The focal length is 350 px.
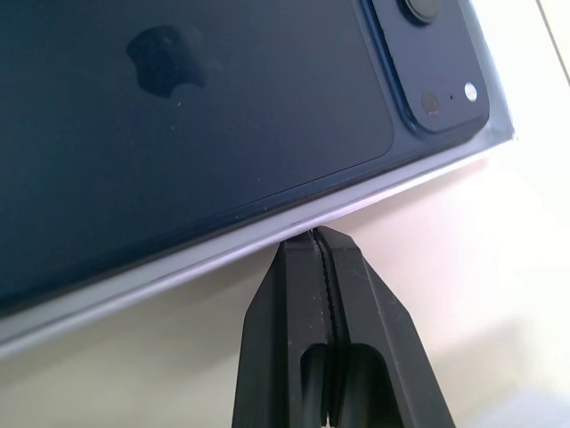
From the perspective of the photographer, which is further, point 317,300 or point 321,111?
point 321,111

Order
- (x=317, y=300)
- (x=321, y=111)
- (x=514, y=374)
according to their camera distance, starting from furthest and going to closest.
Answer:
(x=514, y=374) → (x=321, y=111) → (x=317, y=300)

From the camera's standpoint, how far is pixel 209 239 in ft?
0.262

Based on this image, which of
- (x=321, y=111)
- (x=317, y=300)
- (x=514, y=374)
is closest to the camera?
(x=317, y=300)

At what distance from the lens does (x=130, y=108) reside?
74mm

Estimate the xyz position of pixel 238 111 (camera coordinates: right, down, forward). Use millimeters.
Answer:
(-10, -24, 82)

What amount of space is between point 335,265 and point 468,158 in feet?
0.234

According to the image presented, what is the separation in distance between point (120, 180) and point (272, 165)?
0.110 ft

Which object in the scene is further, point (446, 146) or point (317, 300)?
point (446, 146)

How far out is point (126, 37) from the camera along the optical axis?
7.4 centimetres

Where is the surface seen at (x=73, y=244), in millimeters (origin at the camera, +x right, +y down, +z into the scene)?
(-41, 6, 68)

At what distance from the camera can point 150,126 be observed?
0.075 m

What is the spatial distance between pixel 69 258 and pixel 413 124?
0.306 ft

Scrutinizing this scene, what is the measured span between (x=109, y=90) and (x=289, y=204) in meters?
0.046

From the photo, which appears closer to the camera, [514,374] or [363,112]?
[363,112]

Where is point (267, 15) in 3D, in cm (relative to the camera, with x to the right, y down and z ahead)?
(-0.3, -4.9, 8.6)

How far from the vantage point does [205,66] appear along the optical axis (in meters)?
0.080

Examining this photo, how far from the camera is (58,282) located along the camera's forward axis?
0.067 metres

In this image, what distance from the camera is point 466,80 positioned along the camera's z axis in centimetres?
11.0

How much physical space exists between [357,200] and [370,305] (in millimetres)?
36

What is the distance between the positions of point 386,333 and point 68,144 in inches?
2.77

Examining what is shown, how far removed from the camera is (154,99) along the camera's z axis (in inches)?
2.99

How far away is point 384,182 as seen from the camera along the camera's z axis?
0.323 feet
